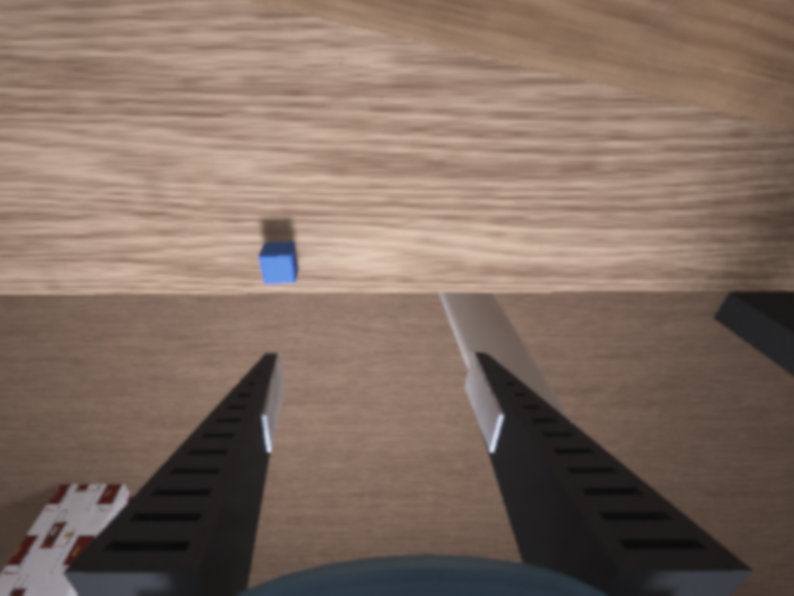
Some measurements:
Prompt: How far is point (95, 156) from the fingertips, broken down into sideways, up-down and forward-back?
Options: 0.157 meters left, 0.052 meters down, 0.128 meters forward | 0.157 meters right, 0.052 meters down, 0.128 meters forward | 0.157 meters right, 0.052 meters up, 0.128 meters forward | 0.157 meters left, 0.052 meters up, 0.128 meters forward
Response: 0.157 meters left, 0.052 meters up, 0.128 meters forward

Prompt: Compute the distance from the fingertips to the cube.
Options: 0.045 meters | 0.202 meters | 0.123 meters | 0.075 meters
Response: 0.123 meters

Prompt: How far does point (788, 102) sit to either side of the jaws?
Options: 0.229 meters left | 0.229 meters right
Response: 0.229 meters right

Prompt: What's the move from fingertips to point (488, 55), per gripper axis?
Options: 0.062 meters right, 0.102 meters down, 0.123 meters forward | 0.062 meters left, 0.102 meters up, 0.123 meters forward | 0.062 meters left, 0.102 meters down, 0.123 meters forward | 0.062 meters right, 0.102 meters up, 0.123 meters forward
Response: 0.062 meters right, 0.102 meters up, 0.123 meters forward

